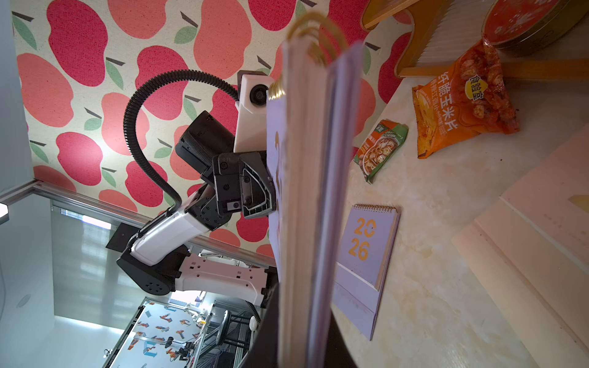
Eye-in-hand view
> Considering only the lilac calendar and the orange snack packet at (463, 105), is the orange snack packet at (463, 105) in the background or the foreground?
the foreground
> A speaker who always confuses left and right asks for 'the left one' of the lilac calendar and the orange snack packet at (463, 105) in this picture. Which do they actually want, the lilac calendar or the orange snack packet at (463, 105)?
the orange snack packet
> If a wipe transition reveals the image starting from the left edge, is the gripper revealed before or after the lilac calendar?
before
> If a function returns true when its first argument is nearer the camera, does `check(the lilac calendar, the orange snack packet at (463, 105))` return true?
no
